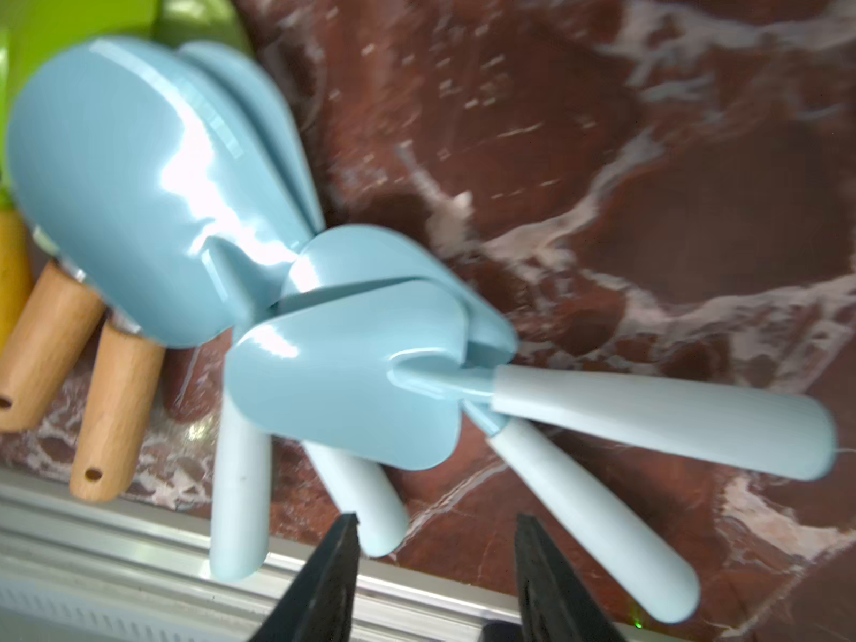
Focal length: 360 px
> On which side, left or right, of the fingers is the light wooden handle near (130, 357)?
left
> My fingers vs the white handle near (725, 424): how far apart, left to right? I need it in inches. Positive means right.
3.7
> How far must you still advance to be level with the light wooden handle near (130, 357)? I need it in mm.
65
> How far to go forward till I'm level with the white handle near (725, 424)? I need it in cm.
2.9
